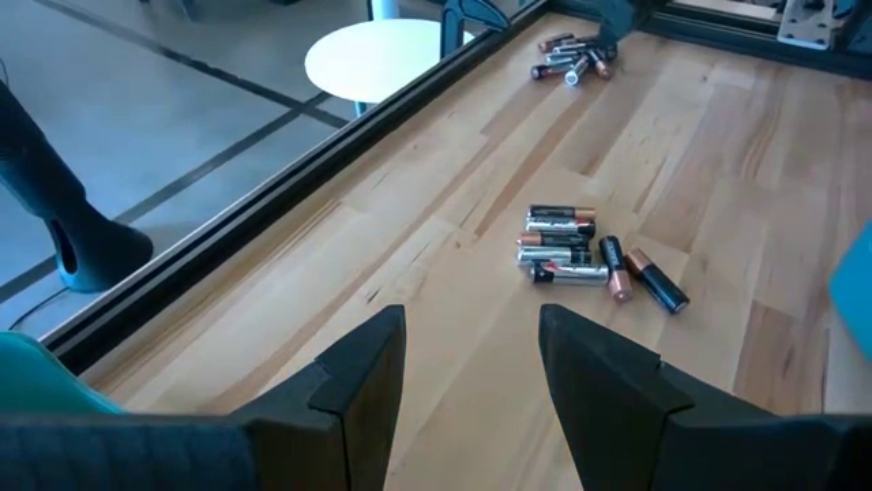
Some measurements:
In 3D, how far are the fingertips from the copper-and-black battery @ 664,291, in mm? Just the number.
217

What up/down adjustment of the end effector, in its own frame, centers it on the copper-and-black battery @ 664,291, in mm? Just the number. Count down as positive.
66

